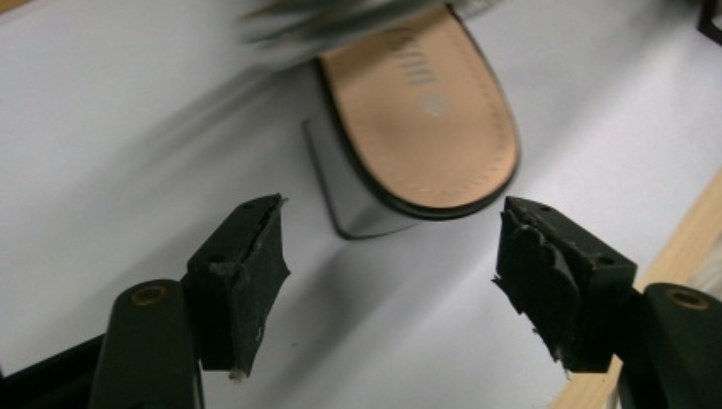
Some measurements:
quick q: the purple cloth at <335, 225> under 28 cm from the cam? no purple cloth in view
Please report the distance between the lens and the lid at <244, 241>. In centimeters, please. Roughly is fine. not in the image
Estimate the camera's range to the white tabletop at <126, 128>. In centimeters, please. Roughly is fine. 14 cm
